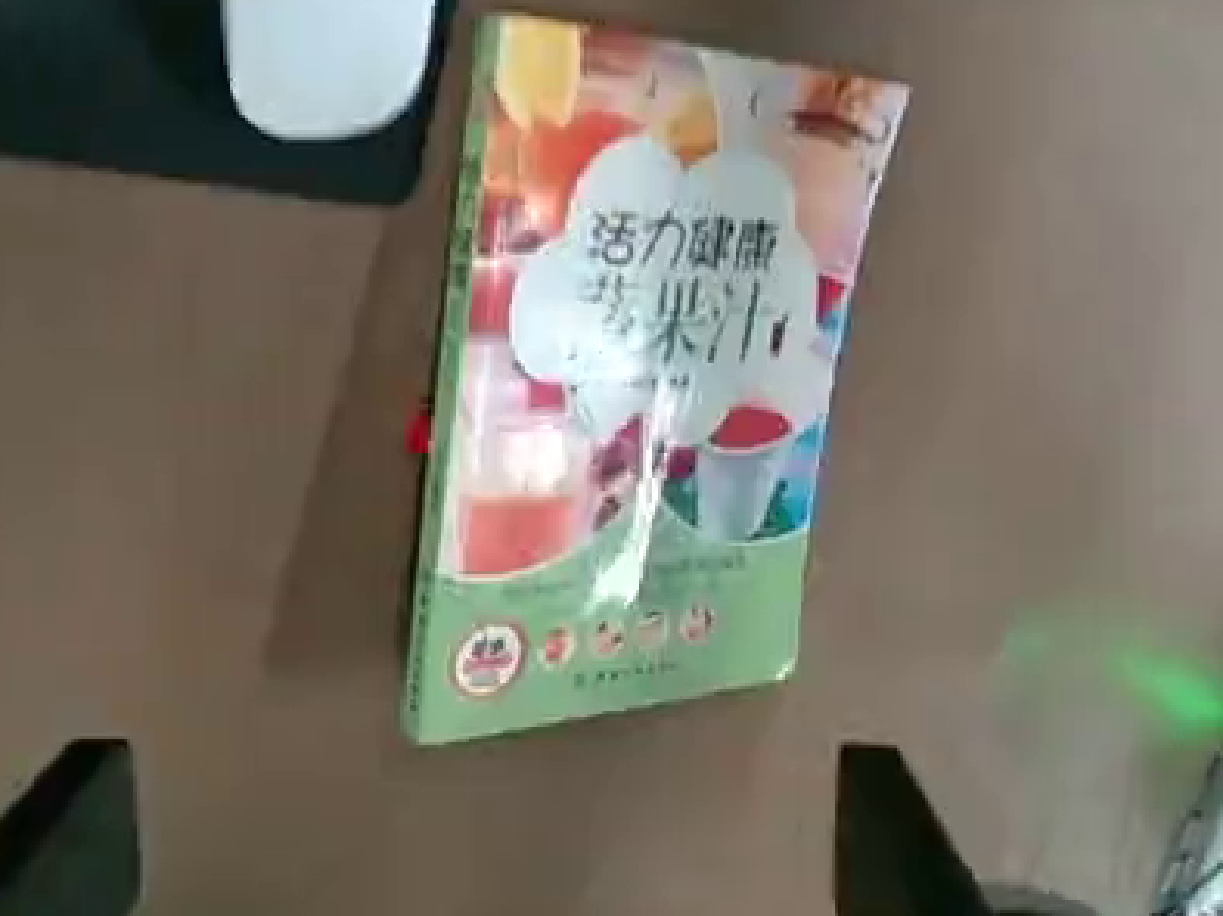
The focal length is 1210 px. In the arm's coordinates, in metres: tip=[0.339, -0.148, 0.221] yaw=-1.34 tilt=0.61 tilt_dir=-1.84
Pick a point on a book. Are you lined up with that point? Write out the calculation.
Book: at (647, 386)
Going straight down, the gripper lands at: (110, 281)
Offset right in the image ≈ 0.170 m
Offset up in the image ≈ -0.067 m
Image right, in the arm's axes = (cos(yaw), sin(yaw)) = (cos(-1.34), sin(-1.34)) = (0.229, -0.973)
Image up, in the arm's axes = (-sin(yaw), cos(yaw)) = (0.973, 0.229)
Move = offset right × image right + offset up × image up = 0.170 × (0.229, -0.973) + (-0.067) × (0.973, 0.229) = (-0.026, -0.181) m
New position = tip + move = (0.339, -0.148) + (-0.026, -0.181) = (0.313, -0.329) m
Distance to move = √((-0.026)² + (-0.181)²) = 0.183 m
Lined up (within 0.02 m)? 0.183 ≥ 0.02, so no
